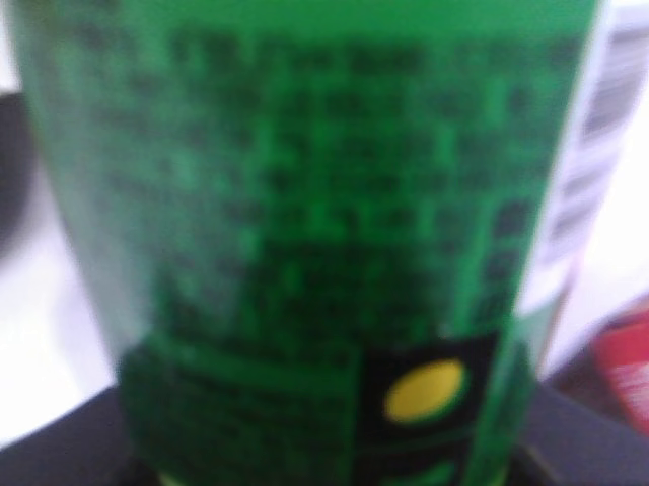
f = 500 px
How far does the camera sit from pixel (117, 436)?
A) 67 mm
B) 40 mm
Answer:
A)
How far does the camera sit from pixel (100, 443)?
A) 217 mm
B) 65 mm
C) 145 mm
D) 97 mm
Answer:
B)
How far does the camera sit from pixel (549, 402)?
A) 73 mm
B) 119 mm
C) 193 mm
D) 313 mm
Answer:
A)
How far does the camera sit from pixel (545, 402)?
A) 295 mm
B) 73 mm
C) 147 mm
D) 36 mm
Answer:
B)
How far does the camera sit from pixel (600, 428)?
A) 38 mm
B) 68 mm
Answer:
B)
